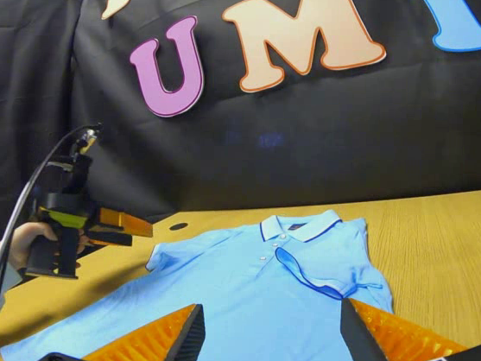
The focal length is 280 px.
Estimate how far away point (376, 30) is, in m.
0.497
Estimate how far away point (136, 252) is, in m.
0.548
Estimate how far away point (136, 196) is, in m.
0.905
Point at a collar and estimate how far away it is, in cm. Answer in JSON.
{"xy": [325, 220], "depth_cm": 53.5}
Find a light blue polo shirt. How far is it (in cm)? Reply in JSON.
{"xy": [279, 311], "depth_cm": 29.6}
